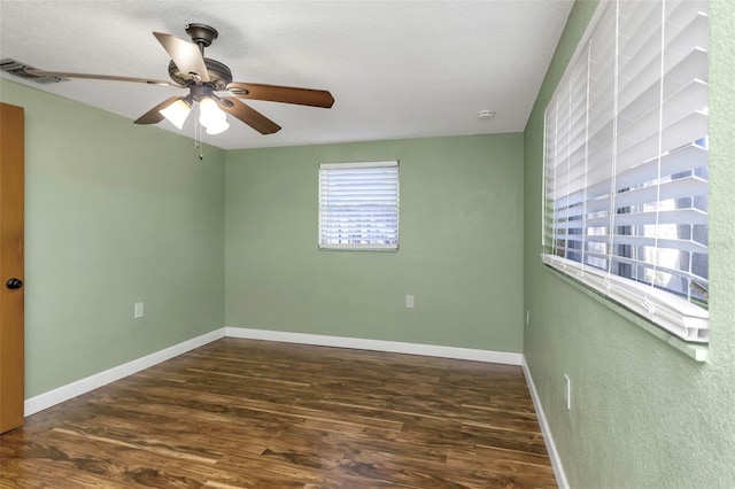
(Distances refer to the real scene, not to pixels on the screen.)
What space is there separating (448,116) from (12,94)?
3104 mm

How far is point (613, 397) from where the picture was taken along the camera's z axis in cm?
121

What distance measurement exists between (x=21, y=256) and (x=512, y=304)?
3946 mm

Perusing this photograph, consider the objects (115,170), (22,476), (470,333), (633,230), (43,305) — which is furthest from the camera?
(470,333)

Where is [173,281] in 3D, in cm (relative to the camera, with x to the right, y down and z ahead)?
(-196, 38, 394)

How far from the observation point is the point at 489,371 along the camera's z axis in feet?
11.7

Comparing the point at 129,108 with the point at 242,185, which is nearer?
the point at 129,108

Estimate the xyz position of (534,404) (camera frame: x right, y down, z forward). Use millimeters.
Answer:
(1194, 1145, 2781)

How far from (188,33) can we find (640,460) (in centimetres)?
235

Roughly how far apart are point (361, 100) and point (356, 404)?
2.24 m

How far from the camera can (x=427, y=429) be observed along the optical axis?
248 cm

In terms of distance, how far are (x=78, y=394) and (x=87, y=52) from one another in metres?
2.46

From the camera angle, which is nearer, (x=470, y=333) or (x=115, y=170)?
(x=115, y=170)

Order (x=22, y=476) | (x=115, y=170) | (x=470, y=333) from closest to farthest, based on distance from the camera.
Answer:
(x=22, y=476), (x=115, y=170), (x=470, y=333)

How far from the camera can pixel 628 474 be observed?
1073mm

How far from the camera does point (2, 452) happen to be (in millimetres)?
2217

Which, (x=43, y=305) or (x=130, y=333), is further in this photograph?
(x=130, y=333)

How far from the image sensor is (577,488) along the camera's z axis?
1620 mm

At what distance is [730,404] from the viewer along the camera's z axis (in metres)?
0.64

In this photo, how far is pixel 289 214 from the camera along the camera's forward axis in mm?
4477

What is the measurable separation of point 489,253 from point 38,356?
3.78 metres

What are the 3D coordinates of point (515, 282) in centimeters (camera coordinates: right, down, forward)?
(144, 38, 381)

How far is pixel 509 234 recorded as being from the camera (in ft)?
12.5
